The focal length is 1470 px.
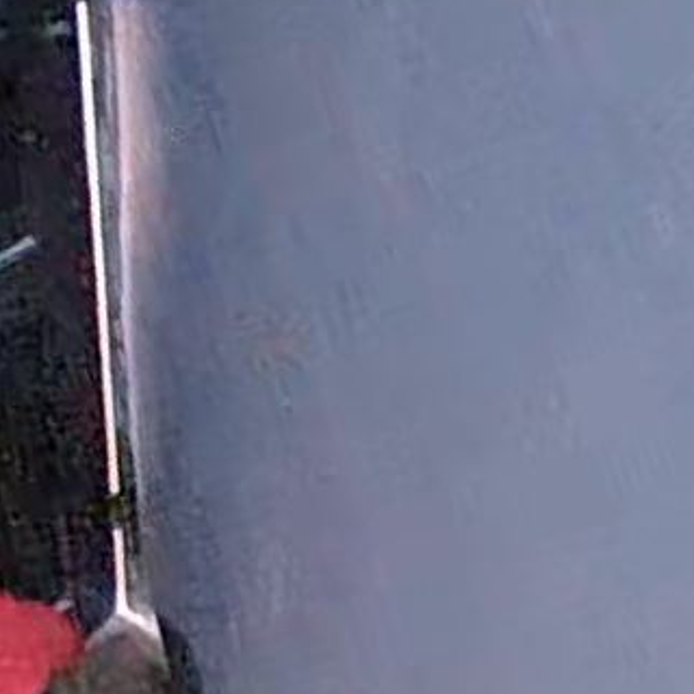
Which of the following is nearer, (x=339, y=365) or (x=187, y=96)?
(x=187, y=96)

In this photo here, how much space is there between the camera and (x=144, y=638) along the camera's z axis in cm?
256.0

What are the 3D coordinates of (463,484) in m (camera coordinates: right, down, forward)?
(0.181, 0.214, 2.292)

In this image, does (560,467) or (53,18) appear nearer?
(53,18)

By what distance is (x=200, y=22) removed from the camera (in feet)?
6.925

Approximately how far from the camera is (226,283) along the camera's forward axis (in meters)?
2.386

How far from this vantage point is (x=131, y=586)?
8.949ft

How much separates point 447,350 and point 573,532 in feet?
1.226

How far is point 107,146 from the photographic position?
85.54 inches

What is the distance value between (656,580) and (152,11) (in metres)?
1.095

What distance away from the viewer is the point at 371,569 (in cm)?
233.7

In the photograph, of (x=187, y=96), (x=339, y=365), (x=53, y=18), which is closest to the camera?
(x=53, y=18)

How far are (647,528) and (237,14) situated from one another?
3.218 feet

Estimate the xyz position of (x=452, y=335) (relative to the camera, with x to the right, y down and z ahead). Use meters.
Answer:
(0.171, -0.020, 2.379)

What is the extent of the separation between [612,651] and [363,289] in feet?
2.274

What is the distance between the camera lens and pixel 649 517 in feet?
7.412

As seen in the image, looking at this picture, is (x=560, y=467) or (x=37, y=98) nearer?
(x=37, y=98)

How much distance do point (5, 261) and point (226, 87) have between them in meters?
0.483

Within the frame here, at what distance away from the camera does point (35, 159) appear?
1.903 meters

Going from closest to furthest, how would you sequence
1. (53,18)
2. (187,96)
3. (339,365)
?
(53,18), (187,96), (339,365)

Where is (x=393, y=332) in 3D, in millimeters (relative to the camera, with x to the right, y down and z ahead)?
(76, -23, 2391)

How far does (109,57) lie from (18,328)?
1.341ft

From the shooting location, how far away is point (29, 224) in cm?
193.5
